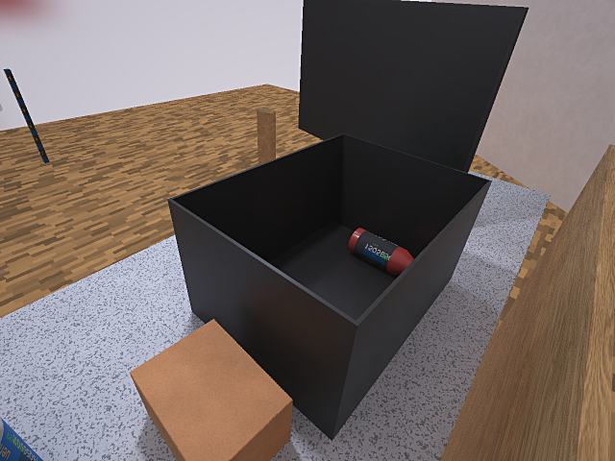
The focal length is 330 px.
If you measured from the camera, how much farther would the monitor @ <405, 73> be than the spot at pixel <364, 373> (centimeters)? Round it.

In this image, the monitor @ <405, 73> is behind the spot at pixel <364, 373> by roughly 36cm.

If you measured from the camera, how much farther would the box @ <213, 400> be than the spot at pixel <350, 341> (centimeters)? Round it.

In this image, the box @ <213, 400> is behind the spot at pixel <350, 341> by roughly 5cm.

If you measured from the camera, how much farther would the spot at pixel <491, 245> be than the spot at pixel <260, 240> (centimeters)? Round it.

In this image, the spot at pixel <491, 245> is behind the spot at pixel <260, 240> by roughly 15cm.

If you measured from the camera, how much farther would the bottle @ <380, 252> be than the spot at pixel <388, 347> (centimeters)? Round it.

In this image, the bottle @ <380, 252> is behind the spot at pixel <388, 347> by roughly 20cm.

If you measured from the camera, how much farther would the spot at pixel <344, 167> be than the spot at pixel <222, 317> (centimeters)? Round it.

In this image, the spot at pixel <344, 167> is behind the spot at pixel <222, 317> by roughly 24cm.

Distance between the spot at pixel <388, 347> and the monitor @ <405, 73> please
I need it in centimeters. Round it.

The direct distance between the spot at pixel <388, 347> and the monitor @ <405, 73> works out to 61cm.

